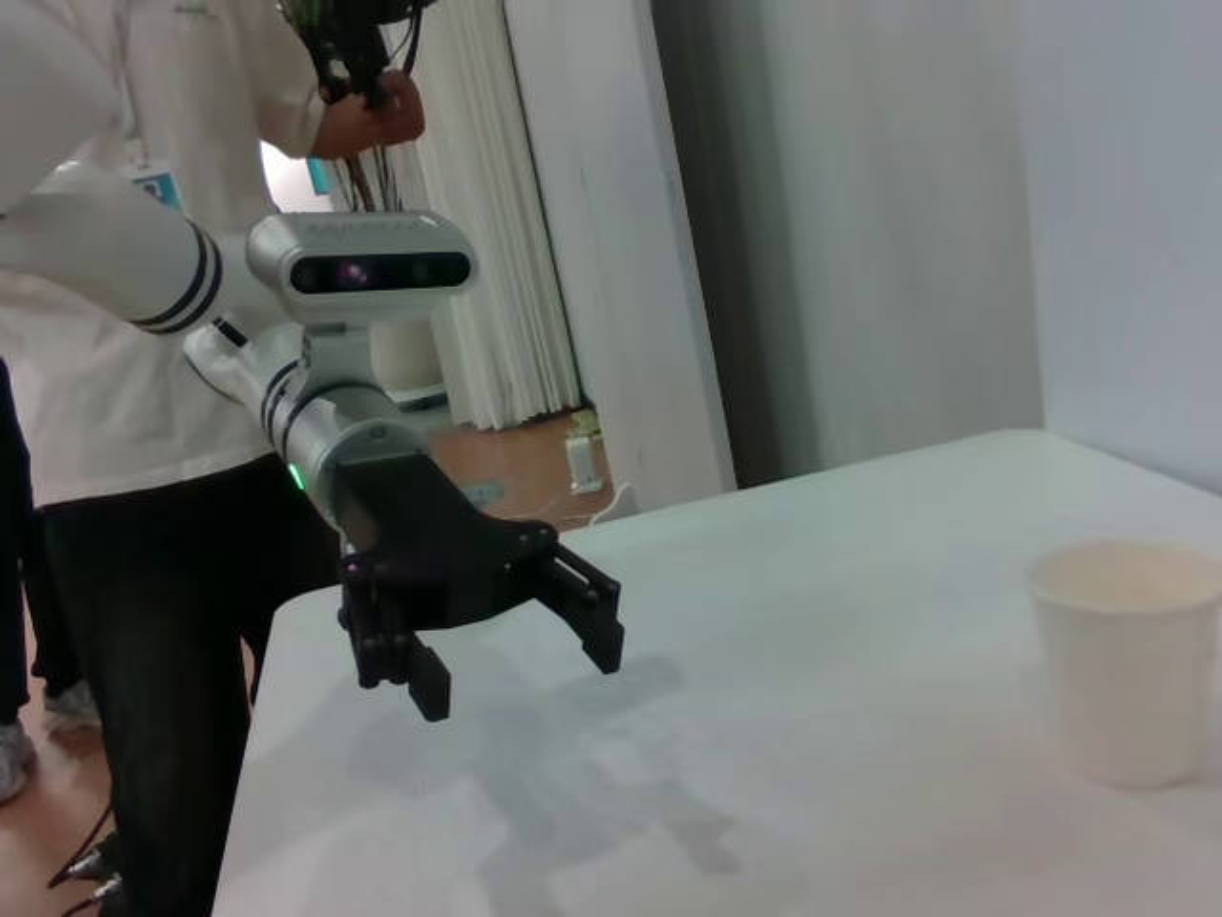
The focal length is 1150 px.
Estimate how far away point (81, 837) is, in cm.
207.2
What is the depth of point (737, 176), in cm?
224.4
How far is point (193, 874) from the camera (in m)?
1.113
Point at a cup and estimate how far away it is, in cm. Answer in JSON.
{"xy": [1129, 656], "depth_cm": 44.5}
